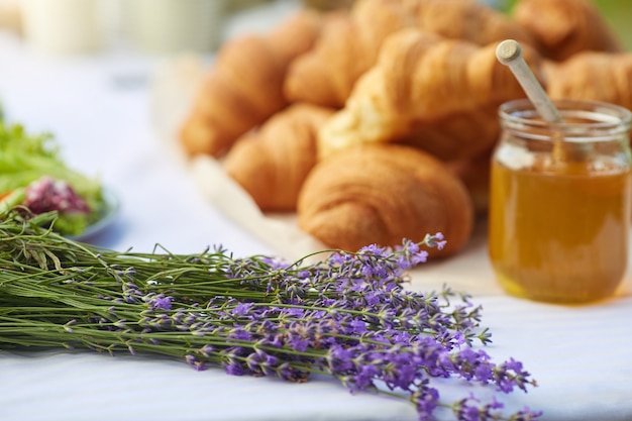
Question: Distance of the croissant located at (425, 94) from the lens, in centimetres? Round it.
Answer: 72 centimeters.

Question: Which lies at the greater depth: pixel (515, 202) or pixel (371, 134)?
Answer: Pixel (371, 134).

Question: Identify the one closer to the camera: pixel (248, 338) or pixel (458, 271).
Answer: Pixel (248, 338).

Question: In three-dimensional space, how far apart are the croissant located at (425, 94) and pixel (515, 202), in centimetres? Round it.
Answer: 10 centimeters.

